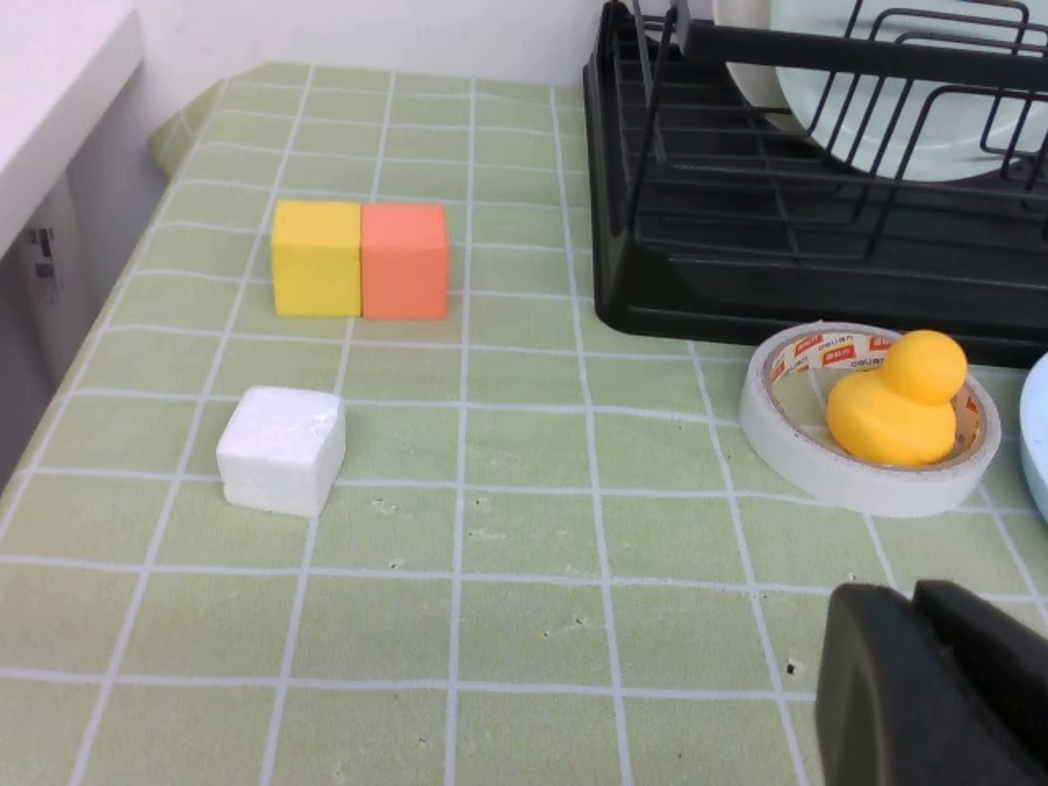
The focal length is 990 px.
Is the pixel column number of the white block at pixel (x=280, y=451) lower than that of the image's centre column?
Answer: Yes.
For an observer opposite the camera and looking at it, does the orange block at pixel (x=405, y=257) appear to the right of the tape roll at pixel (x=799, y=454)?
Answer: Yes.
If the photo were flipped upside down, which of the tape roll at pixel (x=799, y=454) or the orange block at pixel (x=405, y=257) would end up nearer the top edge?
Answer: The tape roll.
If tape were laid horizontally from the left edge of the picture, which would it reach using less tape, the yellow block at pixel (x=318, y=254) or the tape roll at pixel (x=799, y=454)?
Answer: The yellow block.
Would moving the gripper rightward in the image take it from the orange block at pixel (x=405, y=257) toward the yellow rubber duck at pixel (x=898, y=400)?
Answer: Yes.
